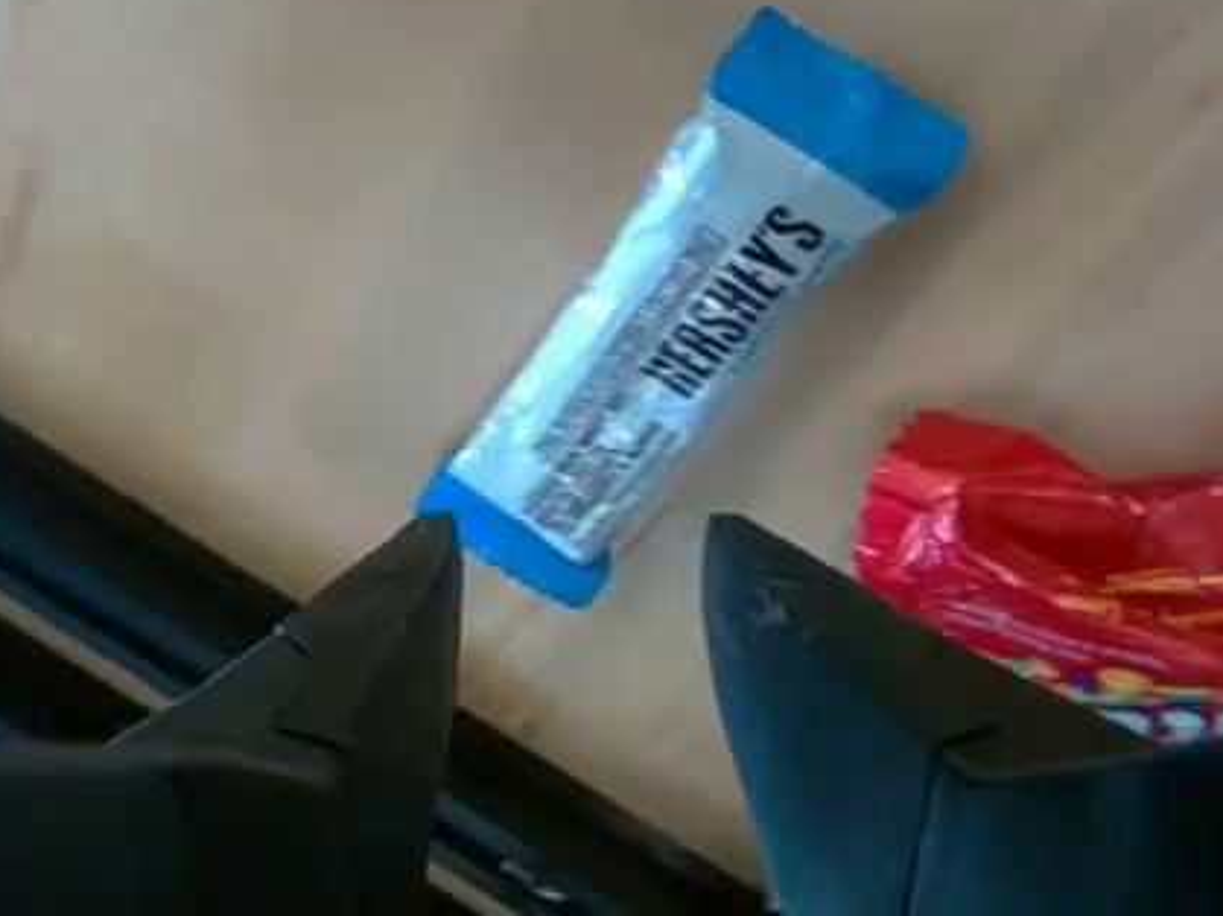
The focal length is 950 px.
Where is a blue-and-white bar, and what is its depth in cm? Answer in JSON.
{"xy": [690, 304], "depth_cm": 13.0}
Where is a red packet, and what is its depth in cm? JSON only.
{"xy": [1160, 564], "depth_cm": 12.4}
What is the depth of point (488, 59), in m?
0.134
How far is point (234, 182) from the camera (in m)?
0.153
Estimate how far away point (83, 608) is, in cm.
18.1
